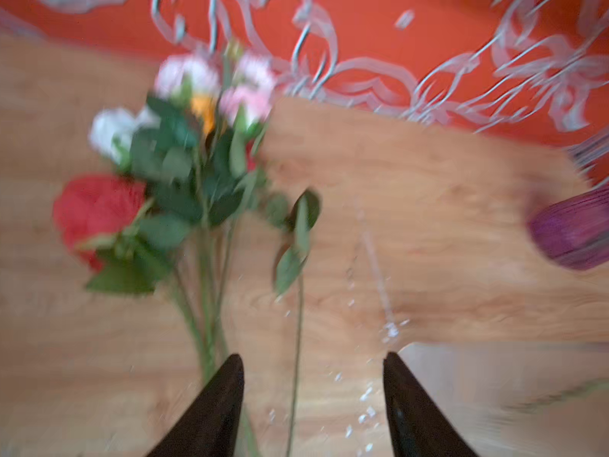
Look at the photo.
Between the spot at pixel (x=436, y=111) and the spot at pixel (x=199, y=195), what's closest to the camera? The spot at pixel (x=199, y=195).
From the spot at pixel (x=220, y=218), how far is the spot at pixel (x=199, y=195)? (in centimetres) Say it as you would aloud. Four centimetres.
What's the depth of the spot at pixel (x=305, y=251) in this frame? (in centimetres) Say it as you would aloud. Thirty centimetres.
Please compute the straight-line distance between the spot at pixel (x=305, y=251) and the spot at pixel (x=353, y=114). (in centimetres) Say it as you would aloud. Twenty-nine centimetres.
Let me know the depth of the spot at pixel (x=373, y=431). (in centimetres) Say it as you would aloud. Twenty-six centimetres.
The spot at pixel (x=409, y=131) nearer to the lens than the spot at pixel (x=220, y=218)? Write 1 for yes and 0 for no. 0
